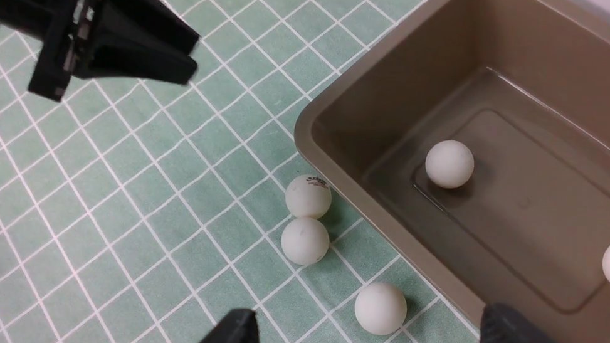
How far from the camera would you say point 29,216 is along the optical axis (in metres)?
0.591

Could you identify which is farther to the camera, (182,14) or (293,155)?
(182,14)

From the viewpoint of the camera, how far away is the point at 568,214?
0.448 metres

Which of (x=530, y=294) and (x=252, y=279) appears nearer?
(x=530, y=294)

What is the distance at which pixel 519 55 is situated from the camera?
49.5 centimetres

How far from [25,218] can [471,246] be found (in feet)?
1.428

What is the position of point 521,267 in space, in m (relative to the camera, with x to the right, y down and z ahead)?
(0.171, 0.076, 0.437)

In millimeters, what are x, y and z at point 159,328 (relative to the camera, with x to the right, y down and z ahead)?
(-124, 135, 494)

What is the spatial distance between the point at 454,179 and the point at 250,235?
0.188m

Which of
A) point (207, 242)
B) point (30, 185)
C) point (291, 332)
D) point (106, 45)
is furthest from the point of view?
point (30, 185)

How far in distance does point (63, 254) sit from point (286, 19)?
33.3cm

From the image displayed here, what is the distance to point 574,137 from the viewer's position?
0.480 metres

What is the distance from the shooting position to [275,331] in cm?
46.6

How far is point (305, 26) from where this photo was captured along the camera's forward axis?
630mm

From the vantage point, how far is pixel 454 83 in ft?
1.719

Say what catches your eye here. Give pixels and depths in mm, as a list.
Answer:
- table tennis balls (448, 164): 464 mm

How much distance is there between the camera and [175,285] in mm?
511

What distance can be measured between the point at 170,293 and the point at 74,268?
0.345 ft
